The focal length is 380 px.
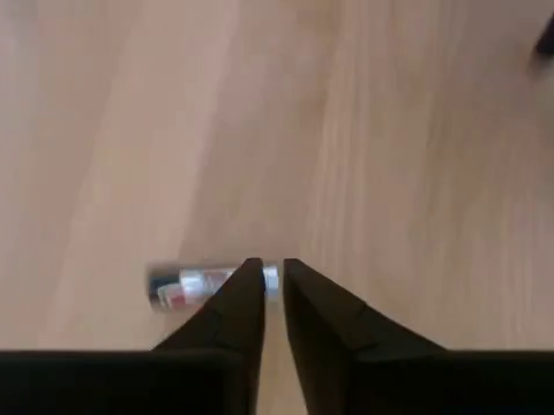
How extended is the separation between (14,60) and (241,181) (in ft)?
0.412

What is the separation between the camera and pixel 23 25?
6.81 inches

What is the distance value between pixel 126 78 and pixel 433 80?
0.475ft

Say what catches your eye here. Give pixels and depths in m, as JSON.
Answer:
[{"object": "red label", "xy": [201, 284], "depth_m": 0.152}, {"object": "labelled battery", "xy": [171, 286], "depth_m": 0.151}]

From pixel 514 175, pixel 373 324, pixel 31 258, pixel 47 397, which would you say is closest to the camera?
pixel 47 397

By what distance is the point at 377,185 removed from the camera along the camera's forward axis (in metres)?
0.168

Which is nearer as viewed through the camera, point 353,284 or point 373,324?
point 373,324

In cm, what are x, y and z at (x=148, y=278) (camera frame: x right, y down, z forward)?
(-5.4, 2.9, 15.1)

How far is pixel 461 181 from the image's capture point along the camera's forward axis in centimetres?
17.2

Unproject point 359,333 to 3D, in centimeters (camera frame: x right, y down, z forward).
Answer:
(1.4, 2.2, 6.5)

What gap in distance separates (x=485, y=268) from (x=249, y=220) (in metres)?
0.101

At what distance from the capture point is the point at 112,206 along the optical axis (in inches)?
6.15

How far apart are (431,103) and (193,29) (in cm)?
11.8

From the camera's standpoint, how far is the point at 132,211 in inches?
6.16

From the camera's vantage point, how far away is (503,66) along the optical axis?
187 mm

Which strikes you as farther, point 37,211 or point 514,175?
point 514,175

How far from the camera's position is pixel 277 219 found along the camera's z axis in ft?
0.529

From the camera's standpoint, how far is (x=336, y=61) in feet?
0.595
